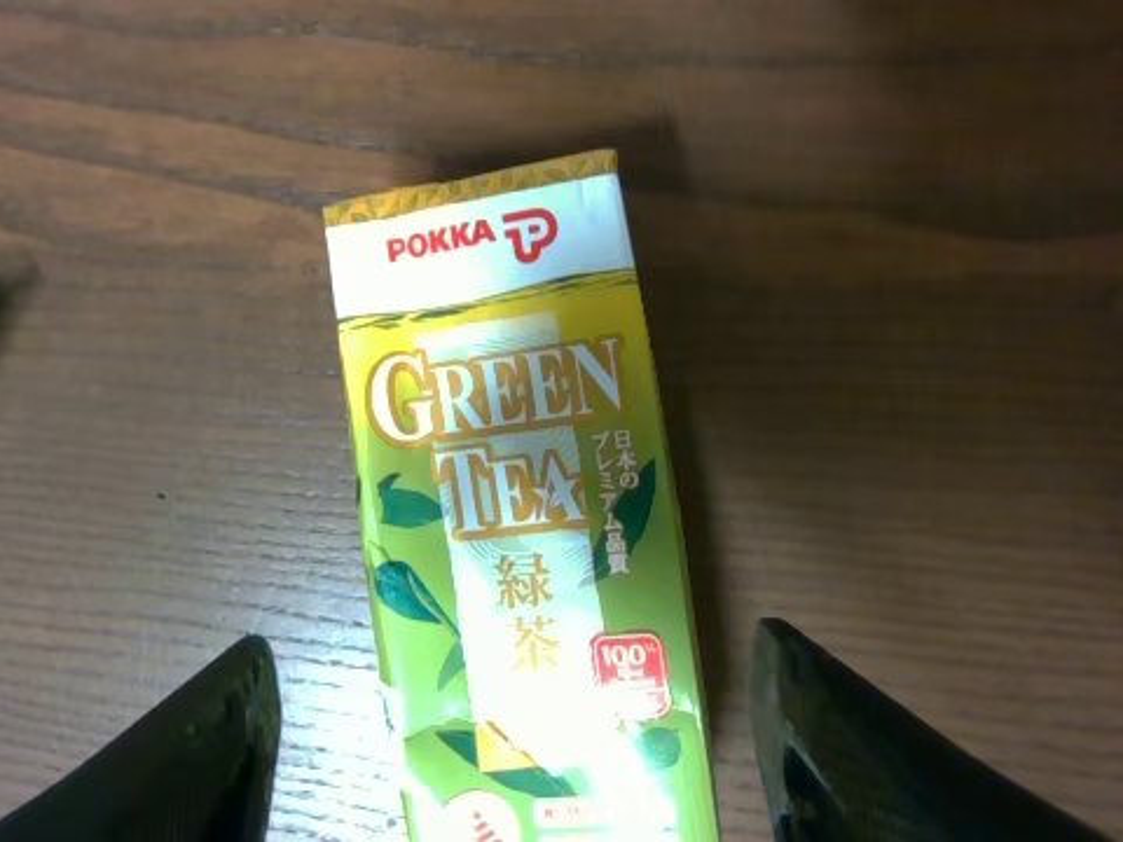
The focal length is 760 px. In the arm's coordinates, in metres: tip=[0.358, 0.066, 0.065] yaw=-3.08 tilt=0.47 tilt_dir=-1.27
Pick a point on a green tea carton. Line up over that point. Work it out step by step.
Green tea carton: at (518, 501)
Spot straight below the gripper: (523, 625)
Gap right in the picture ≈ -0.001 m
Gap up in the picture ≈ 0.021 m
Picture right, in the arm's axes = (cos(yaw), sin(yaw)) = (cos(-3.08), sin(-3.08)) = (-0.998, -0.062)
Picture up, in the arm's axes = (-sin(yaw), cos(yaw)) = (0.062, -0.998)
Move = gap right · picture right + gap up · picture up = -0.001 · (-0.998, -0.062) + 0.021 · (0.062, -0.998) = (0.002, -0.021) m
Target = tip + move = (0.358, 0.066) + (0.002, -0.021) = (0.360, 0.045) m
Length of the move = √(0.002² + (-0.021)²) = 0.021 m
Lined up before the move (within 0.02 m)? 0.021 ≥ 0.02, so no
